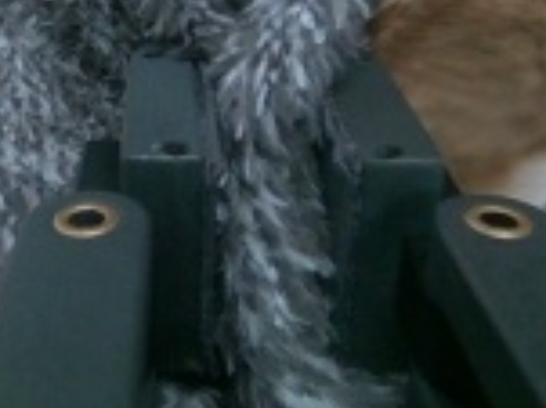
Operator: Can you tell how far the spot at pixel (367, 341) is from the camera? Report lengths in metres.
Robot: That's 0.089 metres.
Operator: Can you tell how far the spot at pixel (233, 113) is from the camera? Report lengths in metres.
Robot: That's 0.094 metres.
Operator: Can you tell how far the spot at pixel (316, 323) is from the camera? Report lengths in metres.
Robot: That's 0.090 metres.
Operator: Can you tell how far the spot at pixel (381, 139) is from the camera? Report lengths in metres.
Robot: That's 0.087 metres.
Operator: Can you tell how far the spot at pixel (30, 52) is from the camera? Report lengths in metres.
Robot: That's 0.161 metres.
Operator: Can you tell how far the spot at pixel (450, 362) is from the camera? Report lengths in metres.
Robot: That's 0.080 metres.
